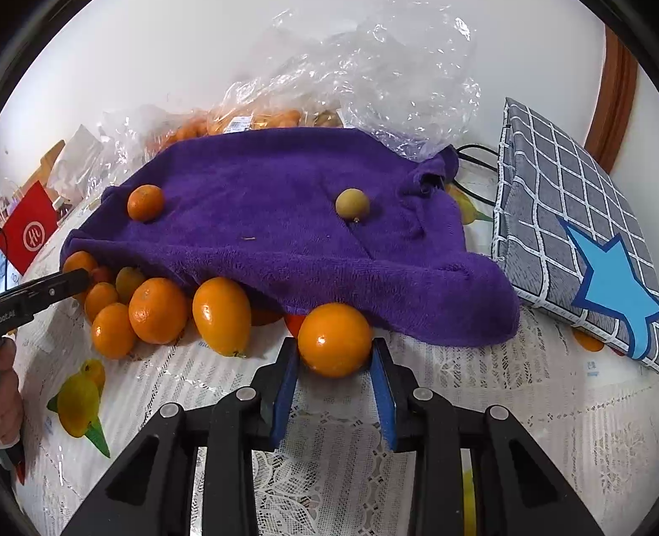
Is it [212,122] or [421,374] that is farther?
[212,122]

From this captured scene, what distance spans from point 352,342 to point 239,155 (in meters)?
0.271

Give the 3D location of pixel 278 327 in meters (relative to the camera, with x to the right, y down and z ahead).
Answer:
(-0.028, 0.033, 0.137)

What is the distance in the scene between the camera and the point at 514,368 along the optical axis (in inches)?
4.23

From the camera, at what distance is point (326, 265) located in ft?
0.384

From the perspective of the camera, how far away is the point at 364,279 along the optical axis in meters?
0.115

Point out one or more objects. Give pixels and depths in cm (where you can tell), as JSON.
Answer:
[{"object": "blue star", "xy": [581, 246]}, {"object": "lace tablecloth", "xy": [539, 403]}, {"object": "purple towel", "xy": [267, 213], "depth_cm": 20.0}, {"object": "red card", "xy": [30, 234]}, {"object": "small yellow-green fruit", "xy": [351, 205], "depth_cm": 17.6}]

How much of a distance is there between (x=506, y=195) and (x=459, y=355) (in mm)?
158

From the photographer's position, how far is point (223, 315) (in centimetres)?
11.5

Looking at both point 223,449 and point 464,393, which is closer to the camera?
point 223,449

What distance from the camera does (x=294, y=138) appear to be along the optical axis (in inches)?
10.46

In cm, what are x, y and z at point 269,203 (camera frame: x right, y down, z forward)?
(-5.1, -5.5, 20.9)

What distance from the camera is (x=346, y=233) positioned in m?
0.173

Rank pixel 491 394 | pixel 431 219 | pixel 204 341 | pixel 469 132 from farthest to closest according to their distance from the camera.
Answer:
1. pixel 469 132
2. pixel 431 219
3. pixel 204 341
4. pixel 491 394

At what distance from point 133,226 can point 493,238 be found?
1.063ft

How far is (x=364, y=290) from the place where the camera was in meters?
0.118

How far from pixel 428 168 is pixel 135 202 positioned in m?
0.263

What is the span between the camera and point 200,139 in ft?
0.917
